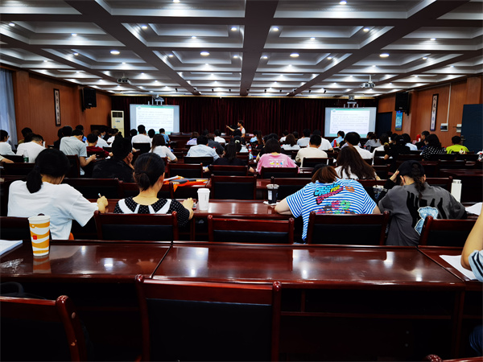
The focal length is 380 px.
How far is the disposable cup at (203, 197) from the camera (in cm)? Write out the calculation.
Endpoints: (203, 187), (203, 210)
Physical size ≈ 16.3 cm
Size in the image = 210 − 187 = 23 px
Distance = focal length × physical size ÷ size in the image = 380 × 16.3 ÷ 23 = 269.3 cm
